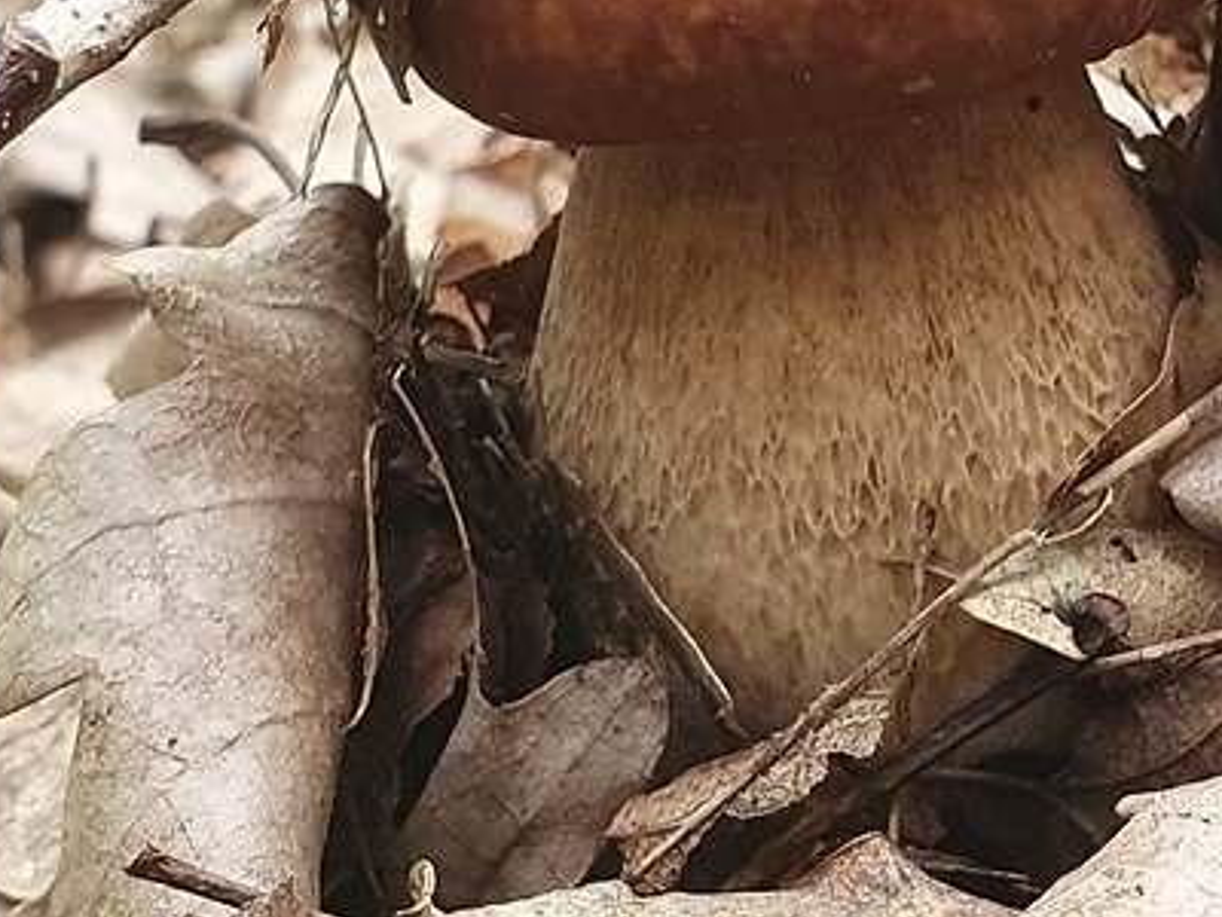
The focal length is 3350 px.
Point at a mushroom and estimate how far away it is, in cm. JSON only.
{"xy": [832, 77], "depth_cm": 28.1}
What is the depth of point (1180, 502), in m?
0.302
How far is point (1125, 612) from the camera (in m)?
0.299
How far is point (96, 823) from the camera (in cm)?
28.6
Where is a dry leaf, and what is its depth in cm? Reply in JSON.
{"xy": [1116, 579], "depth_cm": 30.2}
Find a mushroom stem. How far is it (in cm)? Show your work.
Position in the image: (847, 368)
Edge pixels: (615, 527), (1122, 172)
Size in pixels = √((1122 − 615)² + (527 − 172)²) = 619 px
Actual size ≈ 5.7 cm
Distance = focal length × actual size ÷ size in pixels = 3350 × 5.7 ÷ 619 = 30.8 cm
